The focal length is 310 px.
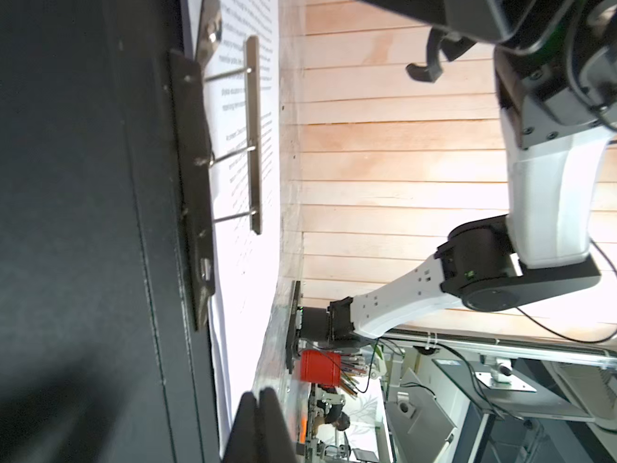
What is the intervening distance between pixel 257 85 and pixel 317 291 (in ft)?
3.001

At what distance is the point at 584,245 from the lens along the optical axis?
36.3 cm

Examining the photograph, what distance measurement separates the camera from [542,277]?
385mm

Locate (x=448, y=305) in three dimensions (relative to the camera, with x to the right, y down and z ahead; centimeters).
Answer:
(18.4, 9.4, 46.7)

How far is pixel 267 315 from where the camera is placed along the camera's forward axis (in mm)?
289

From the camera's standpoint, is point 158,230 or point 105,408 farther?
point 158,230

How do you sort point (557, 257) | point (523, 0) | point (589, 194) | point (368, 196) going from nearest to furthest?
point (523, 0)
point (589, 194)
point (557, 257)
point (368, 196)

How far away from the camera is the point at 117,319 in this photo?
0.237 ft

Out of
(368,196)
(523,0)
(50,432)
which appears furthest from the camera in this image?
(368,196)

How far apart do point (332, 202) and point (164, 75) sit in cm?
80.6

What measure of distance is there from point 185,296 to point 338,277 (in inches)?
34.78

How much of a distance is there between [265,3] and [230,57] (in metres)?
0.112

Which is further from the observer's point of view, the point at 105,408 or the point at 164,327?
the point at 164,327

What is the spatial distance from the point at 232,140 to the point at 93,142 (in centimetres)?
9.7

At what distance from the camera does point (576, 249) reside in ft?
1.195

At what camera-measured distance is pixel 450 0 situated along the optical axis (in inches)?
4.50

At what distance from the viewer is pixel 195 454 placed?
13.0cm

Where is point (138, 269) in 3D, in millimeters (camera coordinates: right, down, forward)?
(-48, 10, 81)

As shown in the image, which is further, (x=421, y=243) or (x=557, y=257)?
(x=421, y=243)

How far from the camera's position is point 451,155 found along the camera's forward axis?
841 millimetres

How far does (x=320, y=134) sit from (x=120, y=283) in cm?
78.9

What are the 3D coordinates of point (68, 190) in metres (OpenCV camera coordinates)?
(-0.048, -0.008, 0.055)

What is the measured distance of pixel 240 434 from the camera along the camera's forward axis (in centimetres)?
7.3
